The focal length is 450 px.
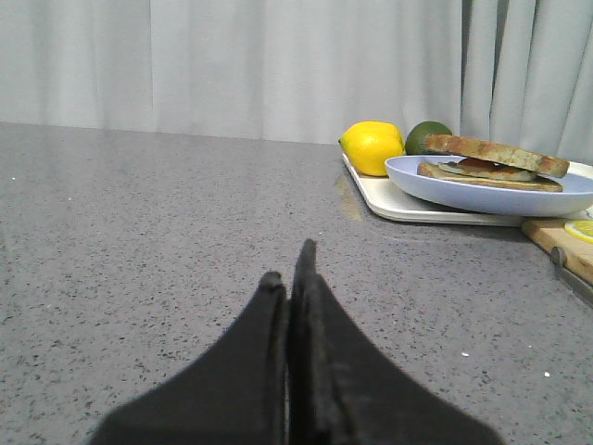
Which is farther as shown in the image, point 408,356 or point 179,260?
point 179,260

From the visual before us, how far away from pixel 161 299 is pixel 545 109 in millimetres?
732

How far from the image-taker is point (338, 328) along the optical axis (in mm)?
84

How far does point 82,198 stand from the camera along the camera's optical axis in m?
0.46

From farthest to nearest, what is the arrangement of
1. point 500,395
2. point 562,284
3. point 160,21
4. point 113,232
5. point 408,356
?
point 160,21, point 113,232, point 562,284, point 408,356, point 500,395

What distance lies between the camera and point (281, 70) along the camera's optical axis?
74.6 centimetres

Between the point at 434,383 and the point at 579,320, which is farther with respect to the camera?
the point at 579,320

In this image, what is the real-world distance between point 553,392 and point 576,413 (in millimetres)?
15

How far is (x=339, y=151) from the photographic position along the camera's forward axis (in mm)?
742

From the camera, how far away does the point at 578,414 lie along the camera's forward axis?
22.7cm

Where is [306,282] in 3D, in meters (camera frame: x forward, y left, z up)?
(0.105, -0.002, -0.019)

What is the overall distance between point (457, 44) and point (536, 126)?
0.689 feet

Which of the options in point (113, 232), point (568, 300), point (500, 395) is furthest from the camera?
point (113, 232)

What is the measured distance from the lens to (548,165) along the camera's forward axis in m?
0.47

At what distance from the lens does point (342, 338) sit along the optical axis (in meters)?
0.08

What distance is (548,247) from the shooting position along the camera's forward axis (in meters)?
0.41

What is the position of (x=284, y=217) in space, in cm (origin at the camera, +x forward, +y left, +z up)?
(45.3, 1.2, -1.5)

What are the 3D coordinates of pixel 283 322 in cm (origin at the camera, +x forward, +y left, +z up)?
(9.5, 0.3, -2.5)

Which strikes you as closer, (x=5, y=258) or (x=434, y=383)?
(x=434, y=383)

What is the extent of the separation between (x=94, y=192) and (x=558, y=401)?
443 mm

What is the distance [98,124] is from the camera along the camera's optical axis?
76.9 centimetres

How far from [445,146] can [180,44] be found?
46.0cm

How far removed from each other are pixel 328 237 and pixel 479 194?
0.15m
